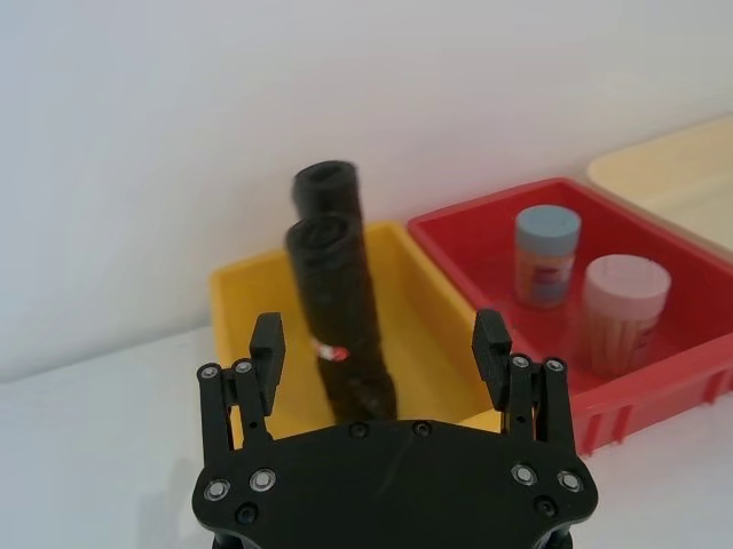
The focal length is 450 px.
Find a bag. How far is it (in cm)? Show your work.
Pixel: (341, 325)
Edges: (309, 326), (376, 312)
Span in the image = sqrt((376 - 309)^2 + (326 - 312)^2) = 68 px
True span ≈ 4.2 cm
Distance from the camera = focal length * true span / span in the image = 450 * 4.2 / 68 = 27.8 cm
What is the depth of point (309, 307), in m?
0.254
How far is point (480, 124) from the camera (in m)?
0.436
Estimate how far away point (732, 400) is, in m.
0.320
